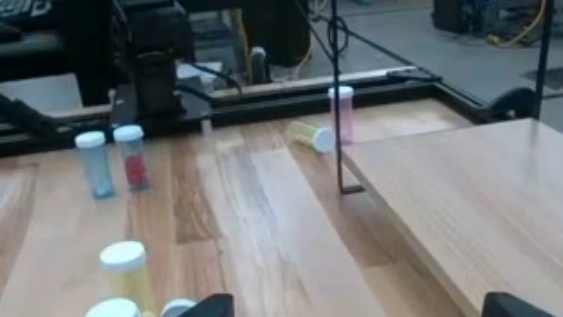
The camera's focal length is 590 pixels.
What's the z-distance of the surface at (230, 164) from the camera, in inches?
25.3 inches
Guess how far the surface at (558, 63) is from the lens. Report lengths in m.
4.128 meters
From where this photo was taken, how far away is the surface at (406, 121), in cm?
72.4 centimeters
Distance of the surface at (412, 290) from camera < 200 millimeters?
no
